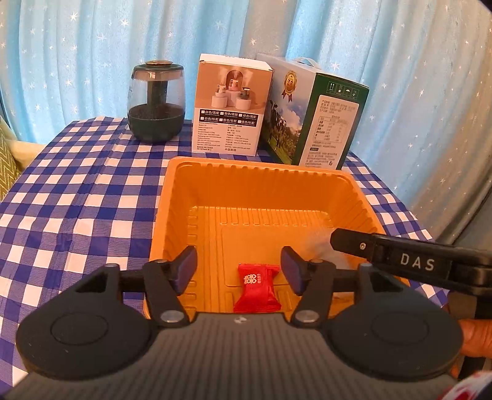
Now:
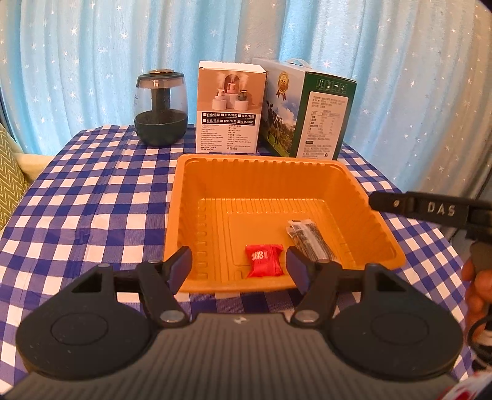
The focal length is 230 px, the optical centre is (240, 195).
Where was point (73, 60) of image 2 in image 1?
[71, 46]
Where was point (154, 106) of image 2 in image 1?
[149, 99]
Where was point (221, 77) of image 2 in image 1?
[223, 72]
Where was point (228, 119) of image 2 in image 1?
[228, 118]
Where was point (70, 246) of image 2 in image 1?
[51, 253]
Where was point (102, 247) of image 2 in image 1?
[84, 256]
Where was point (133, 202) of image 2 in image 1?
[119, 205]
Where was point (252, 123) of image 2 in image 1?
[254, 124]
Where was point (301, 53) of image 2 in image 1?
[309, 52]
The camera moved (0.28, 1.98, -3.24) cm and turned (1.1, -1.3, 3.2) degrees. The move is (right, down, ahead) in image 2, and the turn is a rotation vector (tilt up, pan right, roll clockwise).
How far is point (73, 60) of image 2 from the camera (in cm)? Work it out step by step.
Same point in image 1: (71, 46)
Lens distortion: too large to triangulate
Depth by eye: about 58.2 cm
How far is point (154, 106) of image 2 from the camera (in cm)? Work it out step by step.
Same point in image 1: (149, 99)
Lens distortion: too large to triangulate
Depth by eye: about 46.4 cm
